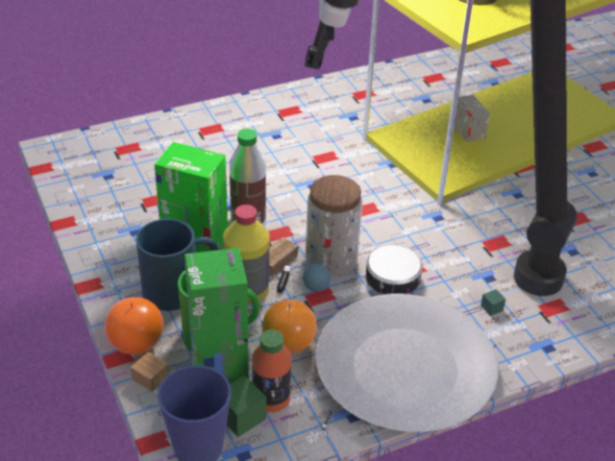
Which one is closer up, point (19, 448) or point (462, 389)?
Point (462, 389).
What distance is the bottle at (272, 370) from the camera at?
1.26 metres.
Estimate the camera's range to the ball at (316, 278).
1.46 metres.
